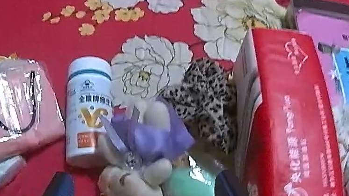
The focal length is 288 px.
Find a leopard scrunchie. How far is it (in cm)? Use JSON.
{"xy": [206, 103], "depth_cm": 24.7}
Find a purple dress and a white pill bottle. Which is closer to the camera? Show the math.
Purple dress: pixel (141, 150), depth ~ 21.4 cm
White pill bottle: pixel (86, 116), depth ~ 26.6 cm
Depths: 21.4 < 26.6
Closer: purple dress
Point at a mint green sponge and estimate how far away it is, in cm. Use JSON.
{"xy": [191, 187], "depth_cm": 22.5}
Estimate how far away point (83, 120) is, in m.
0.264
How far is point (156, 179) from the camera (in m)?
0.217
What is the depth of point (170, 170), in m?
0.215
